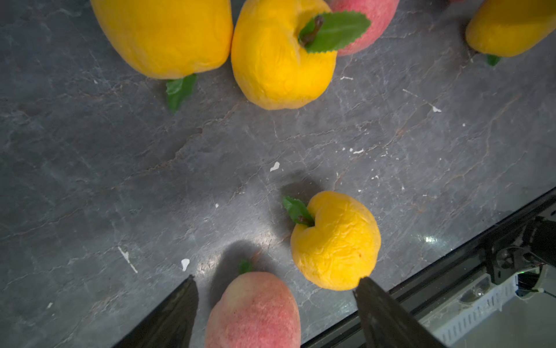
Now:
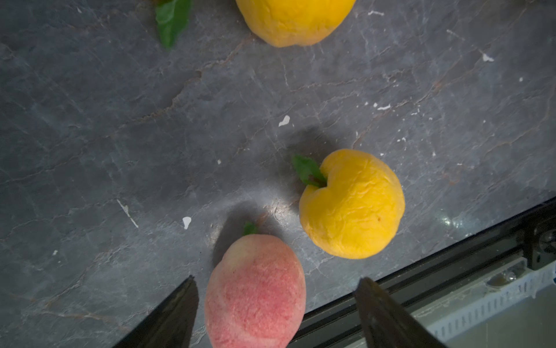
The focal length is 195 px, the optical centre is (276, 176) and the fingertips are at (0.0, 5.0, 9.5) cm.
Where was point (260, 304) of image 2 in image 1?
[261, 342]
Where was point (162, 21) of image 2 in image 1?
[171, 93]
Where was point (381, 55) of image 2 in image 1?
[353, 110]
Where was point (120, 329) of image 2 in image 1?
out of view
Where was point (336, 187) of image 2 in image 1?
[323, 228]
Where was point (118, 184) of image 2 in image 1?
[120, 231]
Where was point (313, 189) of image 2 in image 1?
[303, 228]
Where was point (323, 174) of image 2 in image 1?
[311, 214]
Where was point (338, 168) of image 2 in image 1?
[323, 210]
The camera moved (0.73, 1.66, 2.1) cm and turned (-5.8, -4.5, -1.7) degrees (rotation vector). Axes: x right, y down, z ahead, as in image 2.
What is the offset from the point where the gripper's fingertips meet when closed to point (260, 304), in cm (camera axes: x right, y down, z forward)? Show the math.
In image 1: (261, 342)
Lens distortion: small
Without the rotation = (261, 342) rotated by (5.8, 4.5, 1.7) degrees = (273, 310)
Shift in x = 273 - 260 = 13 px
Pixels from centre = 273 - 276 = -3 px
Depth = (focal length × move right - pixels from centre × move ahead) / shift = (195 × 0.73 - (-3) × 2.1) / 13 = (142.35 - (-6.3)) / 13 = 148.65 / 13 = 11.4 cm
Right of the camera ≈ -0.9 cm
Down from the camera ≈ 7.0 cm
From the fingertips = (right, down, depth) - fingertips = (-0.9, 7.0, 11.4) - (0.0, 5.0, 9.5) = (-0.9, 2.0, 1.9) cm
Between the fingers? no
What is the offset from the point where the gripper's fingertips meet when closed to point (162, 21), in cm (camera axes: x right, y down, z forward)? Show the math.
In image 1: (171, 93)
Lens distortion: small
Without the rotation = (171, 93) rotated by (5.8, 4.5, 1.7) degrees = (188, 69)
Shift in y = 69 - 21 = 48 px
Pixels from centre = 69 - 176 = -107 px
Depth = (focal length × move down - pixels from centre × move ahead) / shift = (195 × 1.66 - (-107) × 2.1) / 48 = (323.7 - (-224.7)) / 48 = 548.4 / 48 = 11.4 cm
Right of the camera ≈ -6.6 cm
Down from the camera ≈ -8.5 cm
From the fingertips = (right, down, depth) - fingertips = (-6.6, -8.5, 11.4) - (0.0, 5.0, 9.5) = (-6.6, -13.5, 1.9) cm
Between the fingers? no
